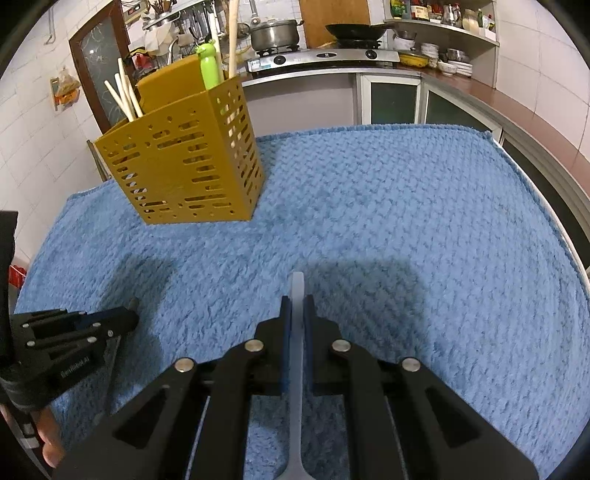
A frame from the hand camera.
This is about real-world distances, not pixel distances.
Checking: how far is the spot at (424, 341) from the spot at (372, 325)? Around 3.9 centimeters
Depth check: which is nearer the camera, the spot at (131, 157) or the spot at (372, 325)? The spot at (372, 325)
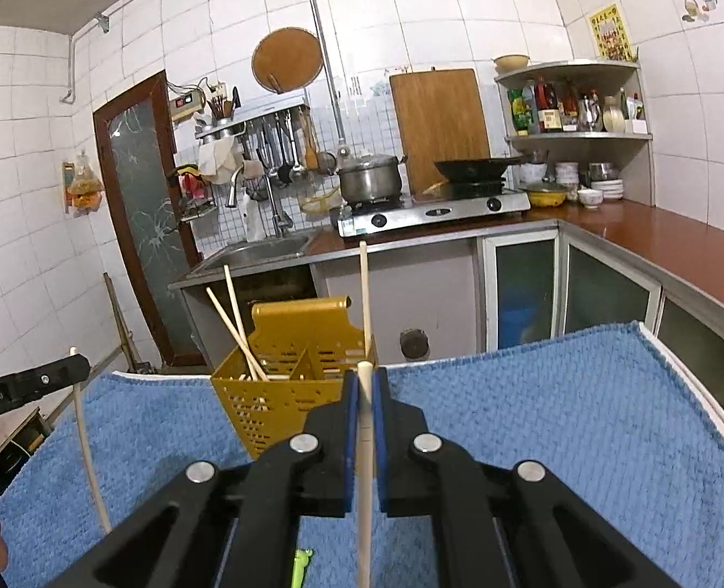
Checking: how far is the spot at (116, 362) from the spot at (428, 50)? Around 270.3 centimeters
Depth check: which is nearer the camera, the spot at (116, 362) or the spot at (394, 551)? The spot at (394, 551)
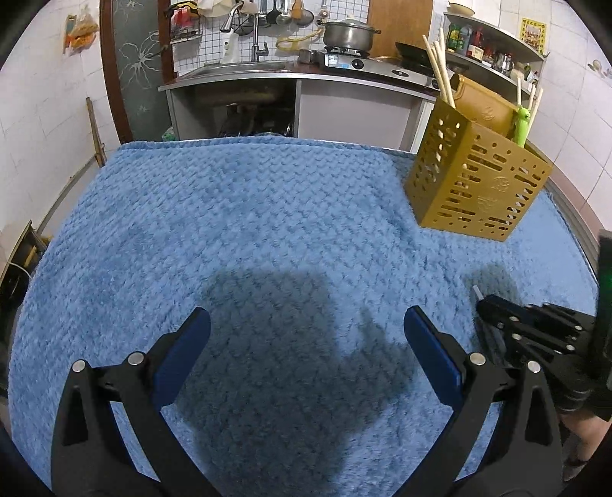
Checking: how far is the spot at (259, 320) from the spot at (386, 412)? Around 11.1 centimeters
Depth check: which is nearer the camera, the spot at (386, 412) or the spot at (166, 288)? The spot at (386, 412)
